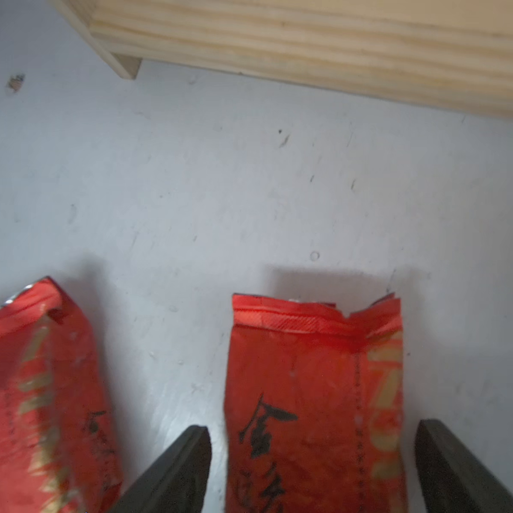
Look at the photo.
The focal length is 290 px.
range to the red tea bag near <315, 364> from gripper tips (cm): 2.7
